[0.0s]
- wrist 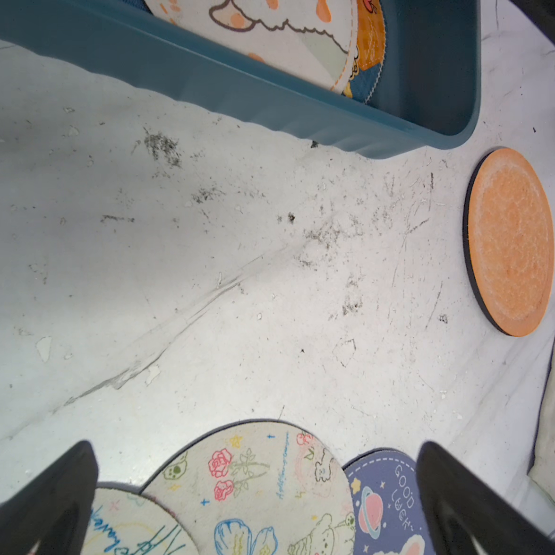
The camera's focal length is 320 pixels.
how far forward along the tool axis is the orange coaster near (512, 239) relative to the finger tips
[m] 0.307 meters
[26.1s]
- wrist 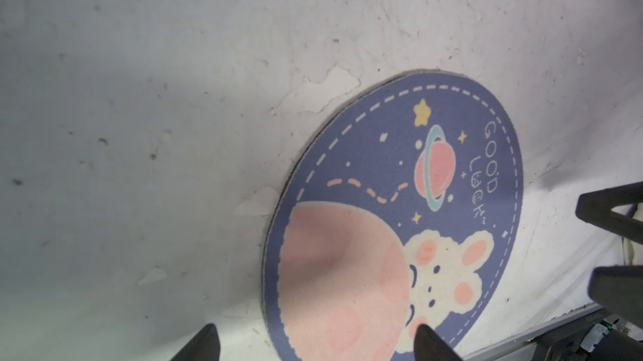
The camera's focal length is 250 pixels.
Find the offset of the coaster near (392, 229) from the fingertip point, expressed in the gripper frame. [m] Right by 0.038 meters, then up by 0.013 meters, then forward by 0.050 meters
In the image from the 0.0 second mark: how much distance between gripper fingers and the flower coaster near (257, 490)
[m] 0.142 meters
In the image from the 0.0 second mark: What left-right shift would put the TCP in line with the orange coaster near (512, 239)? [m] Right by 0.309 meters
